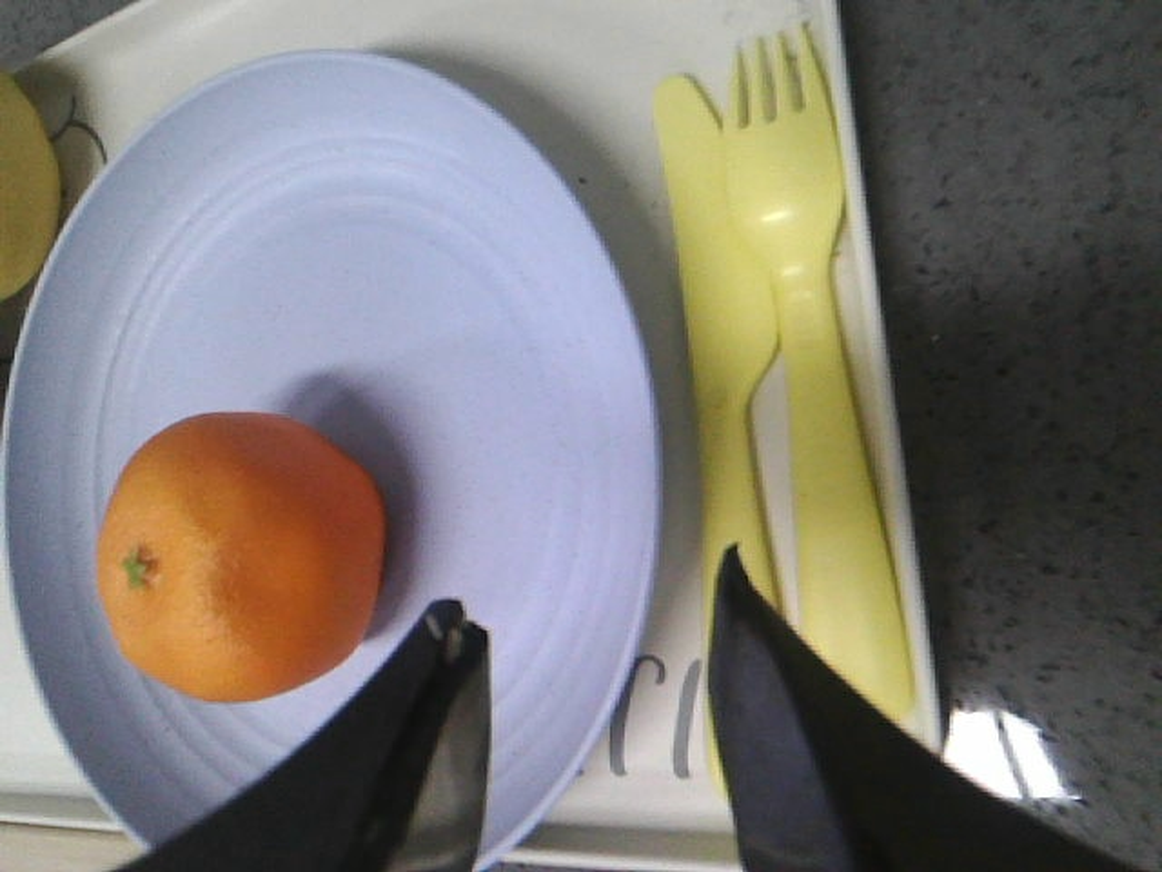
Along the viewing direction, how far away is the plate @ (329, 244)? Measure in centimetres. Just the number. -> 26.6
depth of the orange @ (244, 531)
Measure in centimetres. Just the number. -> 20.1
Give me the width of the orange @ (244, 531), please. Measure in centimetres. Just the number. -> 6.7
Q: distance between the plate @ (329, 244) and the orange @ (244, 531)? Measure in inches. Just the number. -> 4.0
